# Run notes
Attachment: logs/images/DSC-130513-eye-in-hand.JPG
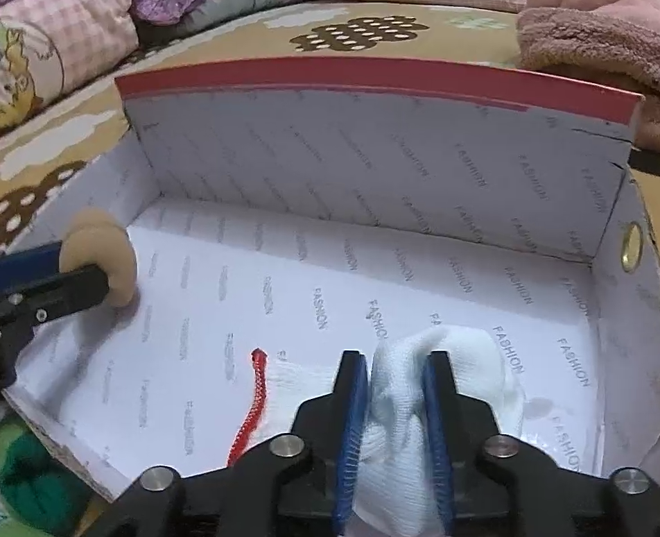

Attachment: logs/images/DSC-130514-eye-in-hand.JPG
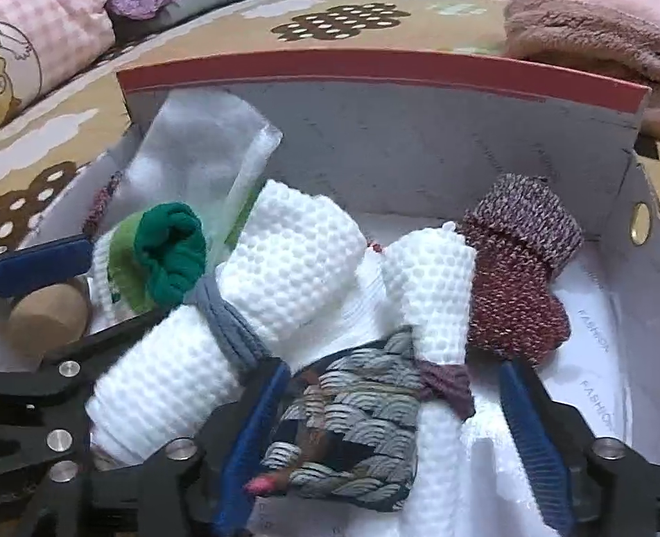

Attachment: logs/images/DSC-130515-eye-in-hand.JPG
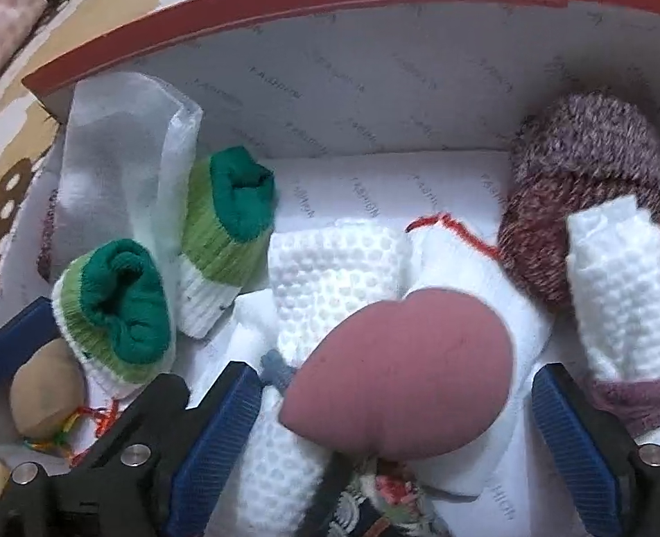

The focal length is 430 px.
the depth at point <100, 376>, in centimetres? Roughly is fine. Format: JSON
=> {"result_cm": 15}
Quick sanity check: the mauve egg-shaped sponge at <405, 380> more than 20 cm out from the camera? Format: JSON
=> {"result": false}
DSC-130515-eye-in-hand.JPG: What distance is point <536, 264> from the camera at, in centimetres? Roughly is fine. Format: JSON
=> {"result_cm": 11}
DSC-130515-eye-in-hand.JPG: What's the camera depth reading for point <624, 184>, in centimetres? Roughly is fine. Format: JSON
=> {"result_cm": 10}
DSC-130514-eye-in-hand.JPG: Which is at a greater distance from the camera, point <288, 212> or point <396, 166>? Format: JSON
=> {"result": "point <396, 166>"}
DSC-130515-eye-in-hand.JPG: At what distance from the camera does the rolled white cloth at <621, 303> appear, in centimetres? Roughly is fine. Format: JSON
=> {"result_cm": 8}
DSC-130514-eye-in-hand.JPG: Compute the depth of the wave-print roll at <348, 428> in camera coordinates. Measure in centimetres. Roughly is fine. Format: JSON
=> {"result_cm": 9}
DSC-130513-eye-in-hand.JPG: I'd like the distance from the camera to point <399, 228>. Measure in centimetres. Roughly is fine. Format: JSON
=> {"result_cm": 21}
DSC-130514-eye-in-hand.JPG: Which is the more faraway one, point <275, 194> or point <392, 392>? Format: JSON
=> {"result": "point <275, 194>"}
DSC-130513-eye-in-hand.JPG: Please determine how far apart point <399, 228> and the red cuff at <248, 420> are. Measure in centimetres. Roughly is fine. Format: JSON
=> {"result_cm": 12}
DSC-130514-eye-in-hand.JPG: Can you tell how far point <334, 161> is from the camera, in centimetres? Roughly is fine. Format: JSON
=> {"result_cm": 21}
